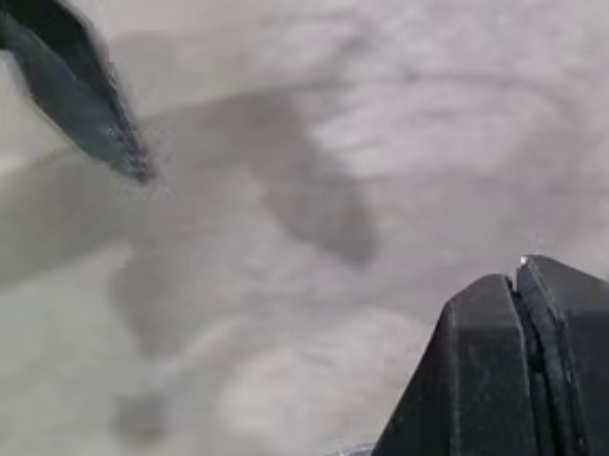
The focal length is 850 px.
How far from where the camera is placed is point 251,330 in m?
0.24

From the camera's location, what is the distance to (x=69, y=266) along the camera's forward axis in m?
0.29

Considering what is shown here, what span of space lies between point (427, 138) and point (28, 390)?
0.468 feet

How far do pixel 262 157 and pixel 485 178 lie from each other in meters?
0.08

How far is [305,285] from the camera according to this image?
24.8 centimetres

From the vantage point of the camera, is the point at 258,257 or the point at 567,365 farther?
the point at 258,257

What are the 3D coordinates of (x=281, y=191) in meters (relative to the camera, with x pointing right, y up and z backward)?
(-0.007, 0.012, -0.283)

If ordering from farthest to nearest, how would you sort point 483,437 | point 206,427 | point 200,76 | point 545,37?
1. point 200,76
2. point 545,37
3. point 206,427
4. point 483,437

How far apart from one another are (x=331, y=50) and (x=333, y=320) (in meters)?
0.15

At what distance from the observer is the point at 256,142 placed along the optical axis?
309 millimetres

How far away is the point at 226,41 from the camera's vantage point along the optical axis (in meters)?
0.38

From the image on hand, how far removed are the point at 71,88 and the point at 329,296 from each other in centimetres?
8.9

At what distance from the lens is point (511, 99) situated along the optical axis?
0.915 feet

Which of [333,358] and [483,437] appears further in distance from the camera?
[333,358]

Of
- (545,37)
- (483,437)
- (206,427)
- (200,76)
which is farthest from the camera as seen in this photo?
(200,76)

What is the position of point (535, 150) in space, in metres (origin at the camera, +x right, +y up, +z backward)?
(0.071, 0.024, -0.256)

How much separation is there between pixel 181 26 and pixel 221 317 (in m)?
0.20

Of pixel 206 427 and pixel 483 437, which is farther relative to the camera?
pixel 206 427

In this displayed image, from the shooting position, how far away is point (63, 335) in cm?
27.0

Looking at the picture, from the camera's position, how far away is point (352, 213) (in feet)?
0.86

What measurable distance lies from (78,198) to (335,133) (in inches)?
3.83

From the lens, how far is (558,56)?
0.944ft

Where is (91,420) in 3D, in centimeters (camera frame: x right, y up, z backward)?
(-5.6, -5.2, -24.0)
